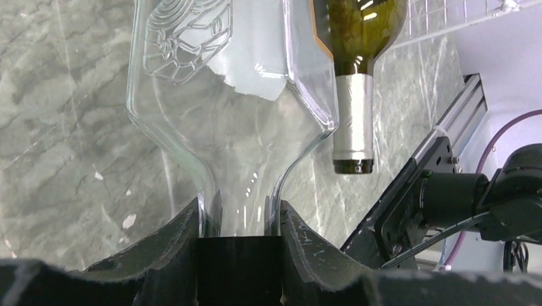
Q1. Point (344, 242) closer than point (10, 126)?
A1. nope

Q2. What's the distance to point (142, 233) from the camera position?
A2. Depth: 17.9 cm.

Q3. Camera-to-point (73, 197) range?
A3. That's 15.7 cm.

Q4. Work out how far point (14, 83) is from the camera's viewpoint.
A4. Looks like 14.4 cm.

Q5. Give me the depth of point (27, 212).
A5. 14.5 cm from the camera.

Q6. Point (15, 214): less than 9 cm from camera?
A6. nope

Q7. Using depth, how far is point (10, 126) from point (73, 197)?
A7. Roughly 4.1 cm.

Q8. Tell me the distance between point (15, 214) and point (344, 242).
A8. ~24.9 cm

